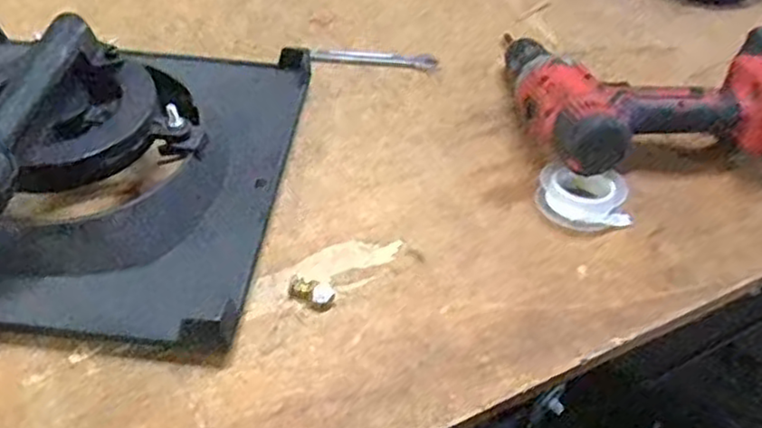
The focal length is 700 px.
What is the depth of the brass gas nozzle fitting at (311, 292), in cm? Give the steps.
Edges: (287, 290), (335, 300)
True size ≈ 3.2 cm
Size in pixels = √((335 − 287)² + (300 − 290)²) = 49 px
Distance = focal length × true size ÷ size in pixels = 700 × 3.2 ÷ 49 = 45.7 cm
